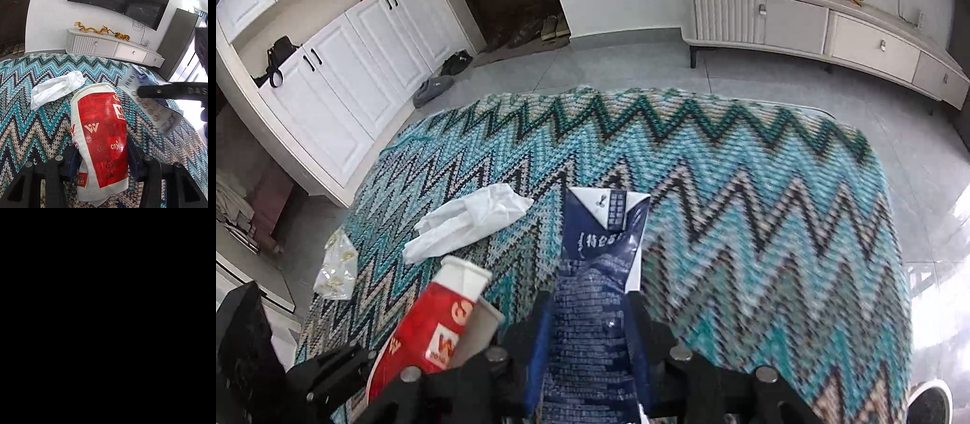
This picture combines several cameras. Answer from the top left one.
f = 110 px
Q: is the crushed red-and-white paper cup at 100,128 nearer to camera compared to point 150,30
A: yep
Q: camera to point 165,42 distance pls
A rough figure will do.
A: roughly 1669 millimeters
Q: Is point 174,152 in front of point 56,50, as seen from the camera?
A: yep
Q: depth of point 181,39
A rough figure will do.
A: roughly 1333 millimeters
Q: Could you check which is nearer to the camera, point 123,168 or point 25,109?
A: point 123,168
